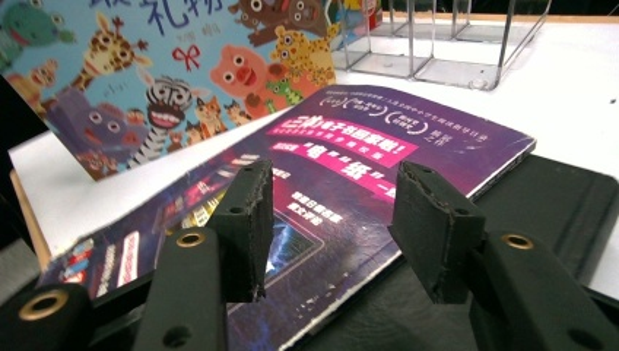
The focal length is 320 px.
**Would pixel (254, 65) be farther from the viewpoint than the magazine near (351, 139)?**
yes

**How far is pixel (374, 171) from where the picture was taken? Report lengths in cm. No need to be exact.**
approximately 17 cm

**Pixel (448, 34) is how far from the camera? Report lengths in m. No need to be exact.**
approximately 0.38 m

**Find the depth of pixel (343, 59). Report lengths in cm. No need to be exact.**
approximately 39 cm

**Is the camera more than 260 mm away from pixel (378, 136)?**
no

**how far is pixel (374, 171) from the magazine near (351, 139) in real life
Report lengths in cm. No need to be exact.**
approximately 3 cm

